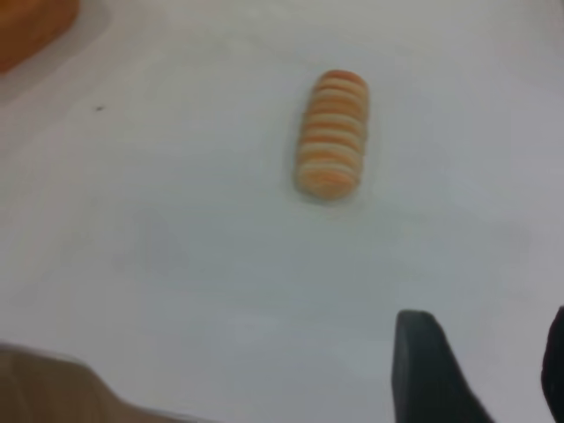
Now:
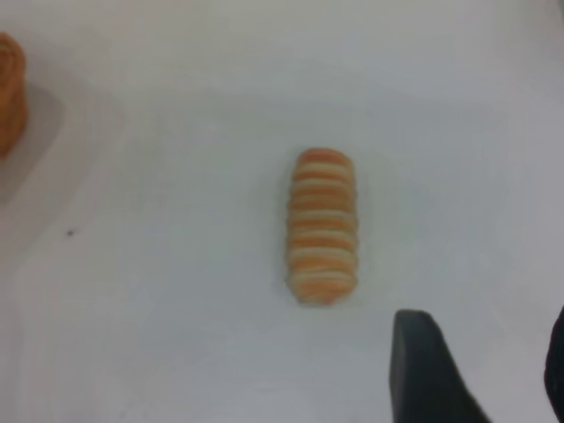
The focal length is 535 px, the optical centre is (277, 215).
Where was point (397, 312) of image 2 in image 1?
[393, 219]
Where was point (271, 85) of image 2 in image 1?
[303, 24]
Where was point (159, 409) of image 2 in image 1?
[156, 263]
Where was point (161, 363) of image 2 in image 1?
[165, 226]
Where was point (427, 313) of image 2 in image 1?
[421, 226]
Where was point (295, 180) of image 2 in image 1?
[314, 92]
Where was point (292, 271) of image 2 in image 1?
[299, 165]
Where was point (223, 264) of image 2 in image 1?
[236, 157]
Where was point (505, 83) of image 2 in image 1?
[516, 57]
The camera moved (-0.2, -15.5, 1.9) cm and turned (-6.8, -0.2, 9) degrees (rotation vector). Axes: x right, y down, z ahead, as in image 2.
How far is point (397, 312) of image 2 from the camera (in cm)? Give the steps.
Match in image 1: (393, 219)
Lens distortion: small
Without the rotation = (393, 219) rotated by (6.8, 0.2, -9) degrees = (390, 137)
Disparity in y = 137 - 312 = -175 px
Pixels from centre = 137 - 215 = -78 px
Depth = (focal length * move down - pixels from centre * move ahead) / disparity = (535 * (-15.5) - (-78) * 1.9) / (-175) = (-8292.5 - (-148.2)) / (-175) = -8144.3 / (-175) = 46.5 cm
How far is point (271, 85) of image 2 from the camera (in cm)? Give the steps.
Match in image 1: (303, 24)
Lens distortion: small
Without the rotation = (303, 24) rotated by (6.8, 0.2, -9) degrees = (269, -53)
Disparity in y = -53 - 85 = -138 px
Pixels from centre = -53 - 215 = -268 px
Depth = (focal length * move down - pixels from centre * move ahead) / disparity = (535 * (-15.5) - (-268) * 1.9) / (-138) = (-8292.5 - (-509.2)) / (-138) = -7783.3 / (-138) = 56.4 cm
